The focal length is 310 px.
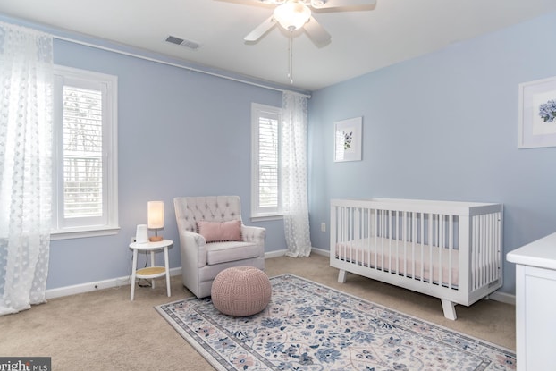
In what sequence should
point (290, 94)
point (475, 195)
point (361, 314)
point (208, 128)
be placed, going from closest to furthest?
point (361, 314) → point (475, 195) → point (208, 128) → point (290, 94)

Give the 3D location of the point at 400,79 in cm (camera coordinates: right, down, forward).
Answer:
(144, -125, 369)

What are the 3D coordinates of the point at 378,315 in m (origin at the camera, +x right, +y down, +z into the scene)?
(0.82, 1.05, 2.54)

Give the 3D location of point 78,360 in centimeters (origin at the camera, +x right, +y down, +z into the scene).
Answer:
(-122, 107, 189)

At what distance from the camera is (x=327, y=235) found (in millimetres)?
4649

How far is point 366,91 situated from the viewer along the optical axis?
13.4 feet

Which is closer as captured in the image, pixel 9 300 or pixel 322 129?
pixel 9 300

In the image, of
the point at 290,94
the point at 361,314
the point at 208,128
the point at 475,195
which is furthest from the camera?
the point at 290,94

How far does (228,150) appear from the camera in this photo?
4.09 metres

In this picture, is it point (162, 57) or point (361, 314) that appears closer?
point (361, 314)

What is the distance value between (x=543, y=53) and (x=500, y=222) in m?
1.47

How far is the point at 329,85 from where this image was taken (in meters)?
4.58

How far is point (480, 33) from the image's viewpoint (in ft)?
9.68

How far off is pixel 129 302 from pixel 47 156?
1493mm

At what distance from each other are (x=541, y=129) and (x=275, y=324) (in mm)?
2734

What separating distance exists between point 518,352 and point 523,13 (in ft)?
8.90

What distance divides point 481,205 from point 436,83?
142 cm

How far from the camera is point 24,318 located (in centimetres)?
246

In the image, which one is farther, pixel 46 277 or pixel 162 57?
pixel 162 57

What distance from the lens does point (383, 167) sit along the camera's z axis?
389cm

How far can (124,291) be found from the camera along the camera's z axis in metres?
3.08

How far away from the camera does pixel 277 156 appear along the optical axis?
458 cm

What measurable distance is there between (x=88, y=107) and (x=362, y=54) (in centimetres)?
293
